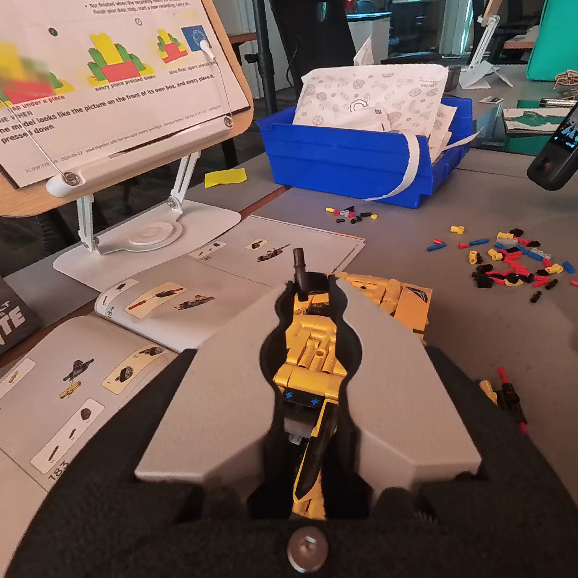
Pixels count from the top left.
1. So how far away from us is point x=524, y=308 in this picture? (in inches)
12.0in
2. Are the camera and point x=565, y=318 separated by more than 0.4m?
No
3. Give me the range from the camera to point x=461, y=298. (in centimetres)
32.8cm
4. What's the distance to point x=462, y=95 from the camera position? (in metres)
1.041m
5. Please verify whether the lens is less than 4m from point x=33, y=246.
Yes
